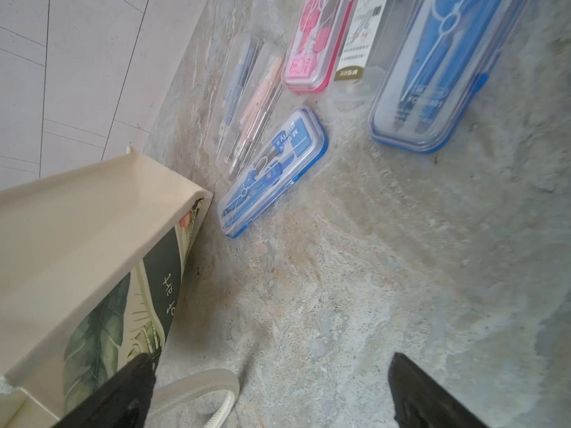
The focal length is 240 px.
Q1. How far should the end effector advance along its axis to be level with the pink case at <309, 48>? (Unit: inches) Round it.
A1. 7 in

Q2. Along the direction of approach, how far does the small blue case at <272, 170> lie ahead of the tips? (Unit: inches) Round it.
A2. 7 in

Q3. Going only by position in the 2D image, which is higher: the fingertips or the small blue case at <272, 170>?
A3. the small blue case at <272, 170>

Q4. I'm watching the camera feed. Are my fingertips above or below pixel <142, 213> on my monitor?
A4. below

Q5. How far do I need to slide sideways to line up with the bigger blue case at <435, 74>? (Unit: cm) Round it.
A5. right by 9 cm

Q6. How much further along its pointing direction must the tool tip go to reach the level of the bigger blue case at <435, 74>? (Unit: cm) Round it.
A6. 10 cm

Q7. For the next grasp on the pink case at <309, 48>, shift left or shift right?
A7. right

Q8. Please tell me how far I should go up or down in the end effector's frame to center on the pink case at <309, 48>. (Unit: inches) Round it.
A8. up by 5 in

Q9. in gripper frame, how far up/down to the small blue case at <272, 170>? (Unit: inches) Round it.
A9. up by 1 in

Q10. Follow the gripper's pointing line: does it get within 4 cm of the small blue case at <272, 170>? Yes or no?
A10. yes

